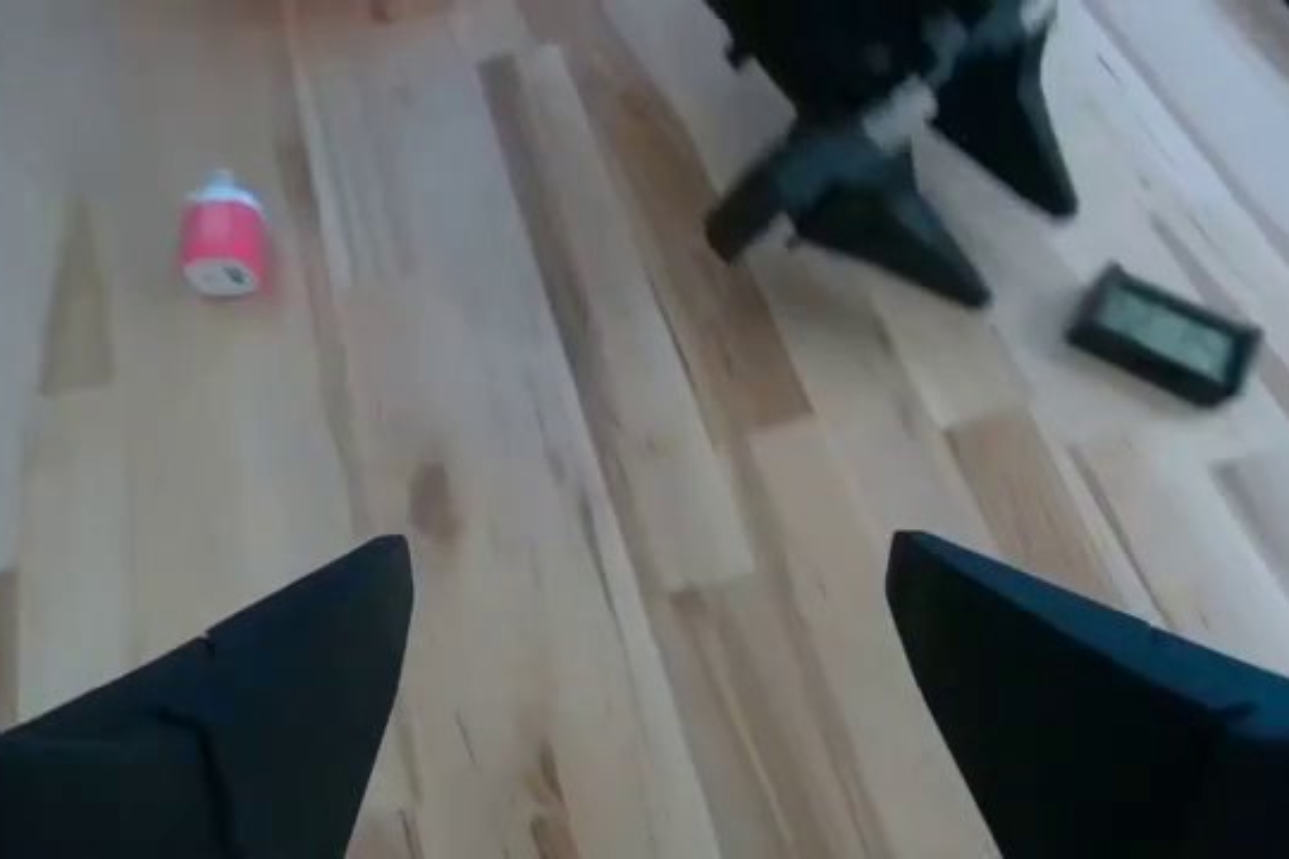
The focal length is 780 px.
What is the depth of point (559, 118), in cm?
37.2
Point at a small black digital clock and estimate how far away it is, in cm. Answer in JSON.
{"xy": [1163, 337], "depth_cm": 30.5}
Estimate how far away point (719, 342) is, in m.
0.322
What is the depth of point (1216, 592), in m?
0.278
